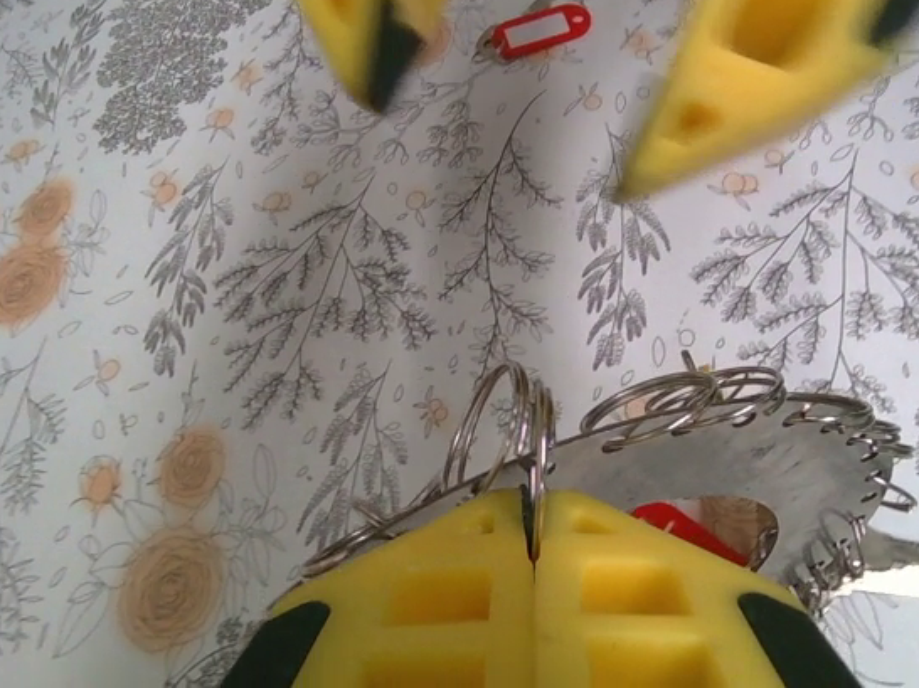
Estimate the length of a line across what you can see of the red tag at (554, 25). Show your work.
Real size ≈ 4.8 cm
Edges: (495, 45), (589, 14)
Apparent size = √((589 − 495)² + (45 − 14)²) = 99 px
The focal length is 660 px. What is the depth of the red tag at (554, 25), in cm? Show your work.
Depth = focal length × real size / apparent size = 660 × 4.8 / 99 = 32.0 cm
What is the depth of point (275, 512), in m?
0.23
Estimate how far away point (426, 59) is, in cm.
32.3
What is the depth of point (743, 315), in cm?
23.6
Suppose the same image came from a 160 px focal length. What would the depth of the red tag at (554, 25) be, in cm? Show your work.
Depth = focal length × real size / apparent size = 160 × 4.8 / 99 = 7.8 cm
